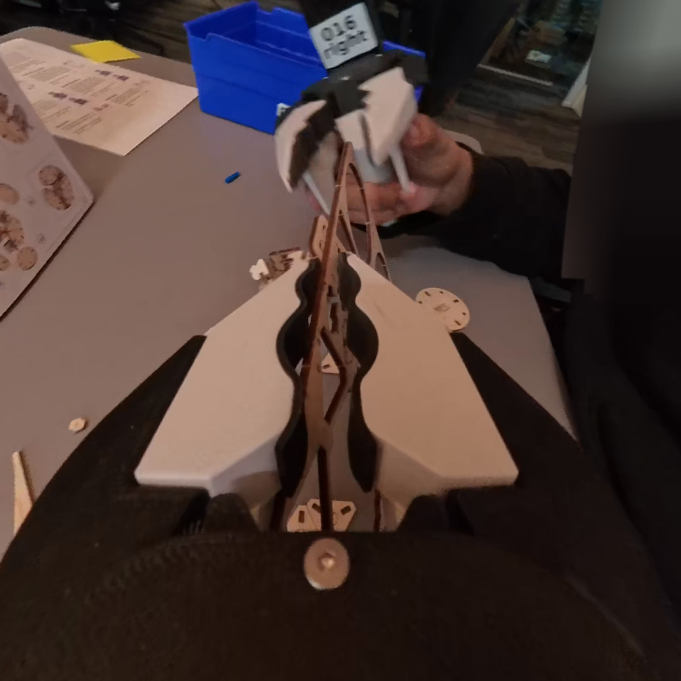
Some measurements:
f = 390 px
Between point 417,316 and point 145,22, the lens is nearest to point 417,316.
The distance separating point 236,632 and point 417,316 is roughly 7.5 centimetres.
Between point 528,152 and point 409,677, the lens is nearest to point 409,677.
